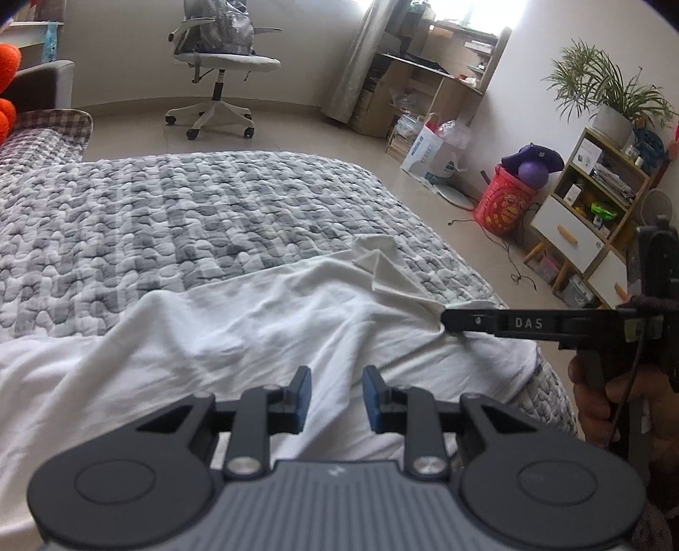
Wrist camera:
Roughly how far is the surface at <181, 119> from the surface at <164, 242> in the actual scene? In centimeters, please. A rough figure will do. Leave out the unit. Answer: 183
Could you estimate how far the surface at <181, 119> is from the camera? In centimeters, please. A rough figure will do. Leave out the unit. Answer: 153
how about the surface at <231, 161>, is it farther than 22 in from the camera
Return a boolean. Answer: false
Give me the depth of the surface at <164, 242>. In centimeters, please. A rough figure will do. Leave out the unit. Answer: 24
